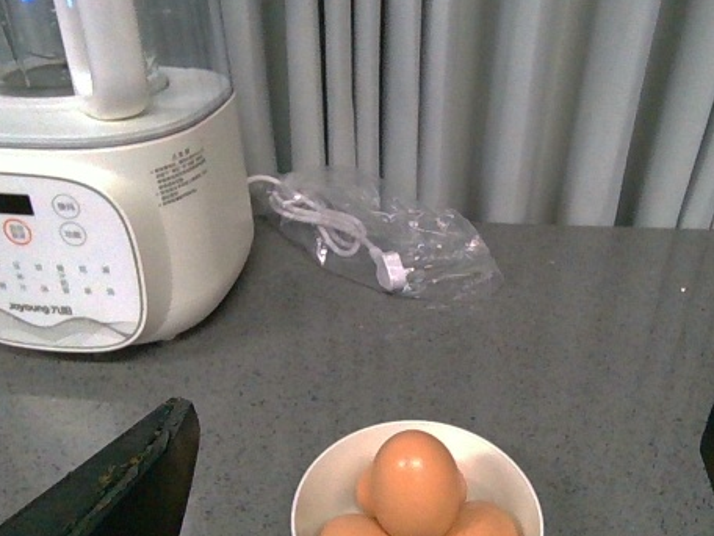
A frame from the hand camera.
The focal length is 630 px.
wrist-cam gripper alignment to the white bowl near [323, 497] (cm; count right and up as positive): [-4, -18]
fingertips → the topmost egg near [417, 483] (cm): 19
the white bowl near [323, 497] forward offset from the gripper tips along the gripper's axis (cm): 14
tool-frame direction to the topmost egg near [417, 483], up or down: down
